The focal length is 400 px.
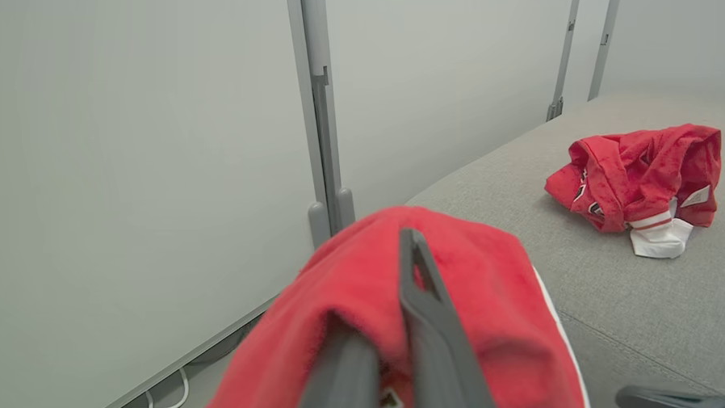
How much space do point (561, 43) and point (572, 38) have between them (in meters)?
0.08

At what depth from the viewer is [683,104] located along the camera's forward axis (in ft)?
2.88

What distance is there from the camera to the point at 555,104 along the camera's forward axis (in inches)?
58.66

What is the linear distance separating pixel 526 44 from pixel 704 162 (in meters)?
0.90

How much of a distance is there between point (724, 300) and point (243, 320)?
76.1cm

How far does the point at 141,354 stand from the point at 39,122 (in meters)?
0.39

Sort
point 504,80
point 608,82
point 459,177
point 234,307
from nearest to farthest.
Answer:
1. point 459,177
2. point 234,307
3. point 504,80
4. point 608,82

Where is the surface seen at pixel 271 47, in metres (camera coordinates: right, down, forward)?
(-0.145, -0.254, 0.658)

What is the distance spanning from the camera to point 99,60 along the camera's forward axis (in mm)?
507

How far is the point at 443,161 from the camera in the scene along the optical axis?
1.11 metres

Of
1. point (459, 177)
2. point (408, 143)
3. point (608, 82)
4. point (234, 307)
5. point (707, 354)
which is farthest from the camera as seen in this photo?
point (608, 82)

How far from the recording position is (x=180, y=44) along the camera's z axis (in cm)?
56.5

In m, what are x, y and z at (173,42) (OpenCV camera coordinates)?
(-0.254, -0.218, 0.557)

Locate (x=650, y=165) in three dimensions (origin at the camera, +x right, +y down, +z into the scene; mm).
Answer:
(333, -46, 421)

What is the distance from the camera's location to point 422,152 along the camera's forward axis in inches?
40.69

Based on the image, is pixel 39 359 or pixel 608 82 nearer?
pixel 39 359

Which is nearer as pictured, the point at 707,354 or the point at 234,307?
the point at 707,354

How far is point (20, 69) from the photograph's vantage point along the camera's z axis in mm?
458

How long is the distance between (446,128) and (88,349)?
0.89 metres

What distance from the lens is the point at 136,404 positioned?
0.73 meters

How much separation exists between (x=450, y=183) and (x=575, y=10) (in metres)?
1.10

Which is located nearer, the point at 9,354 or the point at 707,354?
the point at 707,354

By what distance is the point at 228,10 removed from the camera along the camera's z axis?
0.59 metres
